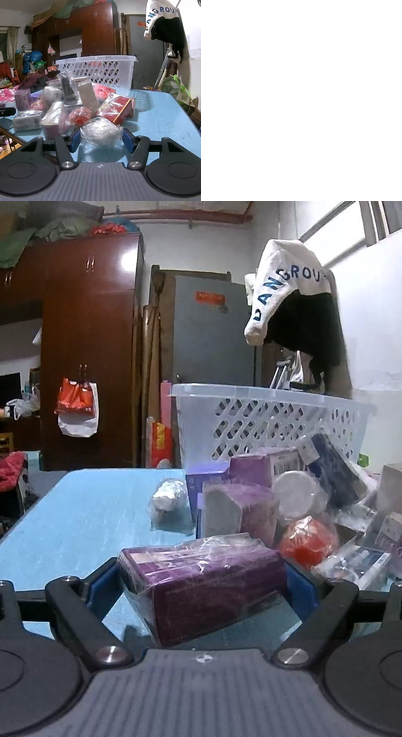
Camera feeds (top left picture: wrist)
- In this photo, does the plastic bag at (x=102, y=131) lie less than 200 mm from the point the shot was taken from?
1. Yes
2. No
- 1
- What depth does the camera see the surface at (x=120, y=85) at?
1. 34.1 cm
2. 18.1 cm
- 1
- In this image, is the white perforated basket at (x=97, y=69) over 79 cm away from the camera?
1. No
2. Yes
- 1
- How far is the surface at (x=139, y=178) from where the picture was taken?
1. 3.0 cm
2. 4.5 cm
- 2
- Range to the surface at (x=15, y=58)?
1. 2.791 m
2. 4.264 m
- 1
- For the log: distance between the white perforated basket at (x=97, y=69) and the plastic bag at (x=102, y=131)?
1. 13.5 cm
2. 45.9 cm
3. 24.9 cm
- 3
